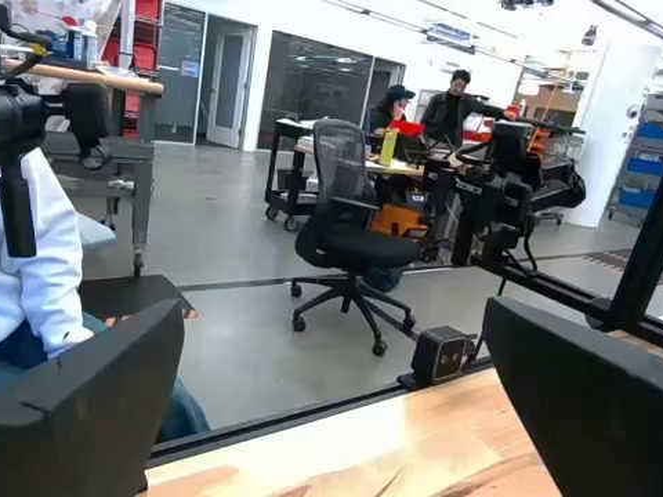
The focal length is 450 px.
What's the distance from my viewpoint to pixel <553, 199>, in centimeters?
87.0 cm or so.
Let me check the distance from pixel <510, 25> to pixel <408, 61>. Measure in centimeters.
It's about 109.4 cm.
Work out whether pixel <368, 250> or pixel <656, 347> is the more distant one.
Pixel <368, 250> sits farther back.
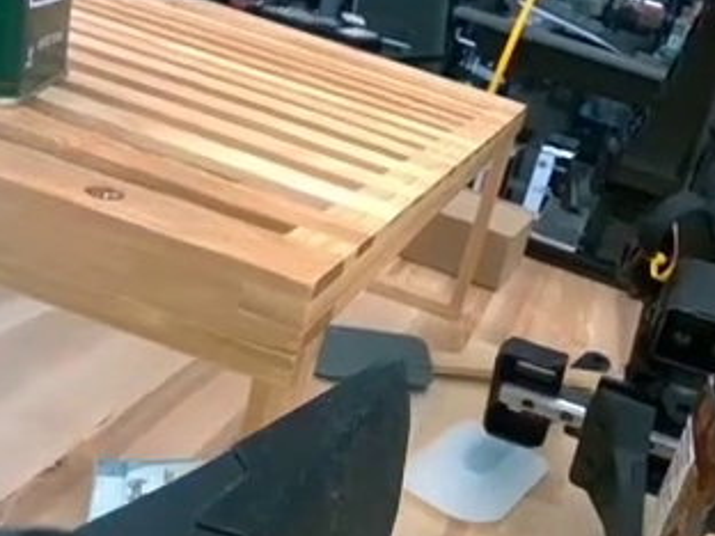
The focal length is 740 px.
What's the distance from my viewpoint to pixel <168, 516>, in centimeters?
6.6 cm or so.
Let me check the distance from pixel <108, 90> to pixel <590, 477>. Measure in centimeters.
It's about 25.9 cm.
Work out whether pixel <3, 131> or pixel <108, 90> is the more distant one.
Pixel <108, 90> sits farther back.
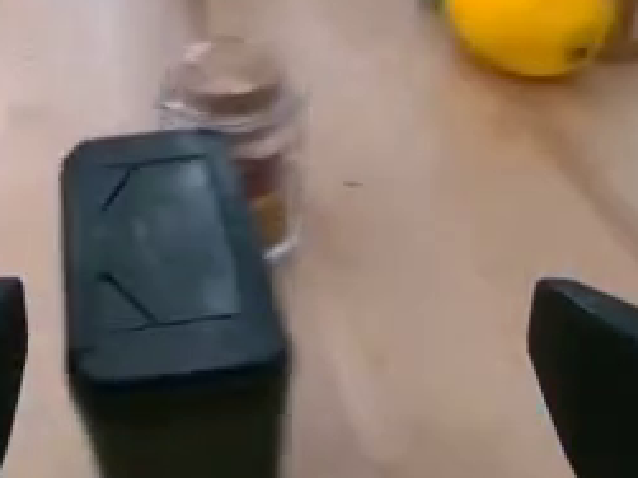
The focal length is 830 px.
What's the distance from my viewpoint to pixel <82, 95>, in centimeters?
29.6 cm or so.
Let me check the distance from pixel <120, 392> to pixel <517, 242>. Measure in centimeters.
It's about 16.6 cm.
Work out whether pixel <6, 273> or pixel <568, 430> is the more distant one.
Pixel <6, 273> sits farther back.
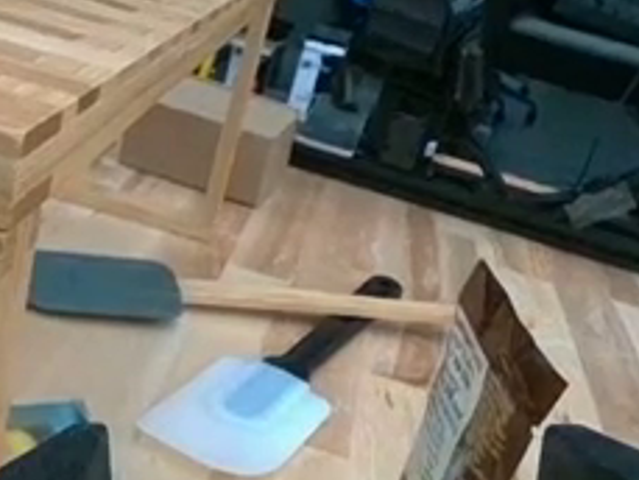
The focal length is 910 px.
What's the distance from my viewpoint to pixel <392, 260>, in centimeters?
61.0 cm or so.
Let me check the distance from pixel <99, 344> to pixel <196, 417>. Measure in centimeters.
It's about 6.5 cm.
Work out whether pixel <581, 73> or pixel <115, 235> is the more distant one.
Pixel <581, 73> sits farther back.
